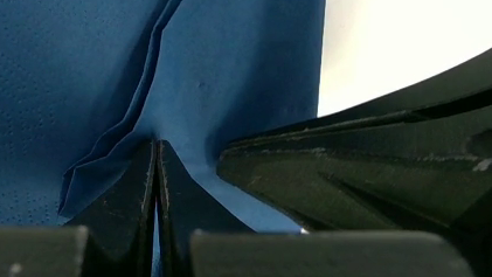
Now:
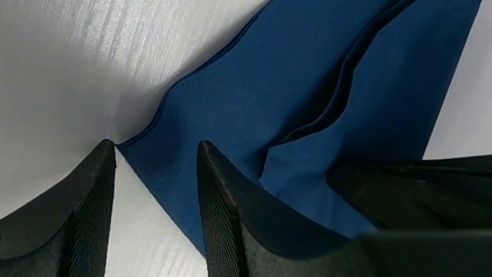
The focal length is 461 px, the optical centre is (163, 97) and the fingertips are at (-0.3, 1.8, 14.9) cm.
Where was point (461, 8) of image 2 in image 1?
out of view
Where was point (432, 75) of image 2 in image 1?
[295, 11]
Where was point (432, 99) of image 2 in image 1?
[304, 43]
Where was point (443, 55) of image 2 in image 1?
out of view
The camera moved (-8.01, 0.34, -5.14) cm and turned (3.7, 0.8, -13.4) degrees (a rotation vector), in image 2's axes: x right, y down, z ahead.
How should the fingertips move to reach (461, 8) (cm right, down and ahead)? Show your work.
Match in image 1: out of view, so can't triangulate
Depth by eye ≈ 19.7 cm
Right of the camera ≈ 12.9 cm
Down from the camera ≈ -3.8 cm
From the fingertips = (right, down, depth) − fingertips = (12.9, -3.8, 19.7) − (-0.3, 1.8, 14.9) = (13.2, -5.6, 4.8) cm
Between the fingers? no
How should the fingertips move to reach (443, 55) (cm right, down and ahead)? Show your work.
Match in image 1: out of view, so can't triangulate
Depth by eye ≈ 20.3 cm
Right of the camera ≈ 12.5 cm
Down from the camera ≈ -1.9 cm
From the fingertips = (right, down, depth) − fingertips = (12.5, -1.9, 20.3) − (-0.3, 1.8, 14.9) = (12.8, -3.7, 5.4) cm
Between the fingers? no
